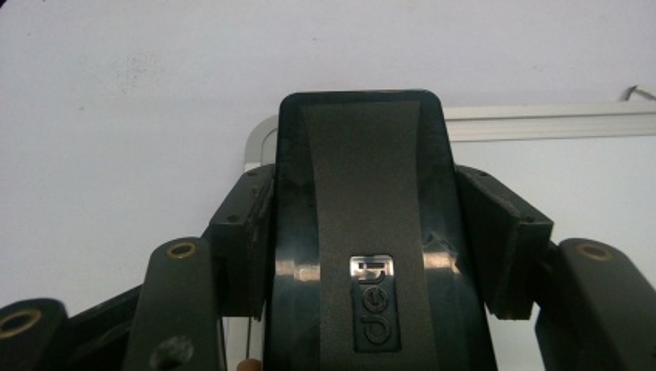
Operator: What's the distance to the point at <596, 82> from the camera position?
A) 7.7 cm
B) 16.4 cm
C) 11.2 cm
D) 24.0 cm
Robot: B)
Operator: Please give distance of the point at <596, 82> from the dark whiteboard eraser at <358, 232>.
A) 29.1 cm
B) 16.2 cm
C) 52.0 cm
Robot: B)
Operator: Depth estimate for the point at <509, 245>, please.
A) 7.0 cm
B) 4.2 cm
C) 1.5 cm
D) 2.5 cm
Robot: A)
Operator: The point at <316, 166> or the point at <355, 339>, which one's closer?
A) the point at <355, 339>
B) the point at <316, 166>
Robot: A)
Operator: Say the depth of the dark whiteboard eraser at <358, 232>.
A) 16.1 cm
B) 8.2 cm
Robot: B)
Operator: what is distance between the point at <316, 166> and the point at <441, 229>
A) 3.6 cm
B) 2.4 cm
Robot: A)
